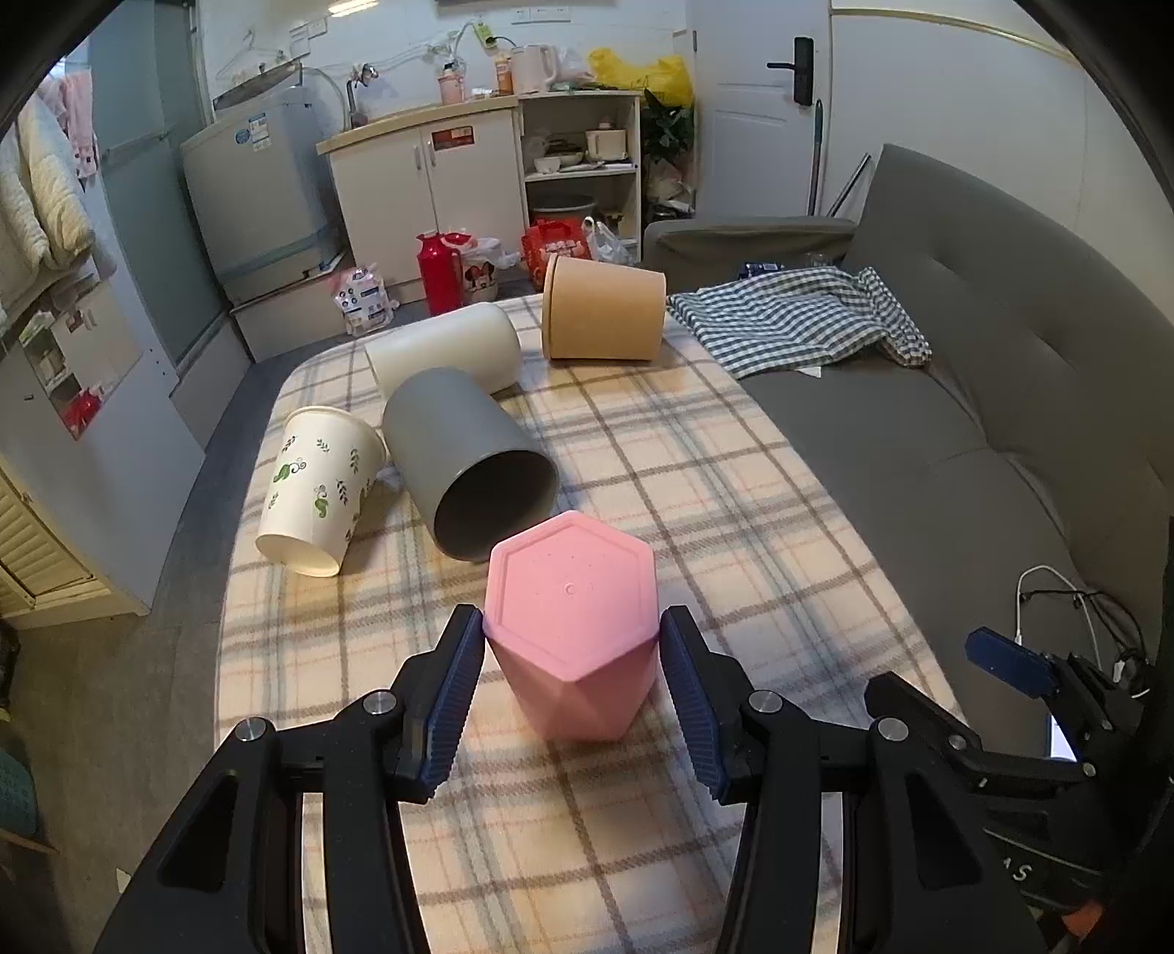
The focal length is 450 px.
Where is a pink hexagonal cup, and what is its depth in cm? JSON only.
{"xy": [572, 627], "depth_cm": 11.5}
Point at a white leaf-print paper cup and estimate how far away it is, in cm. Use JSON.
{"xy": [332, 455], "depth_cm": 22.4}
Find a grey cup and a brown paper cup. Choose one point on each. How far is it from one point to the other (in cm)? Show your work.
Grey cup: at (495, 501), depth ≈ 25.6 cm
Brown paper cup: at (601, 312), depth ≈ 30.6 cm
Gap in the image plane ≈ 15.1 cm
Depth gap = 30.6 - 25.6 = 5.0 cm
Distance = √(gap in the image plane² + depth gap²) = √(15.1² + 5.0²) = 15.9 cm
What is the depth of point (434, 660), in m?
0.09
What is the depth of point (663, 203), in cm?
172.1
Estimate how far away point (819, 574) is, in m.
0.22
